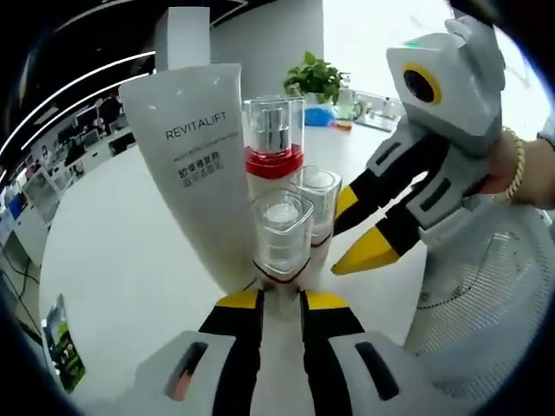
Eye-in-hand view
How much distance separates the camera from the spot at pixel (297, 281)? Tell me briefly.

Close to 10.9 centimeters.

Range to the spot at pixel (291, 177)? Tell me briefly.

11.1 centimeters from the camera.

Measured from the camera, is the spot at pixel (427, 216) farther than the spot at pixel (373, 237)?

nope

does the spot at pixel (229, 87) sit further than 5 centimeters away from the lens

yep

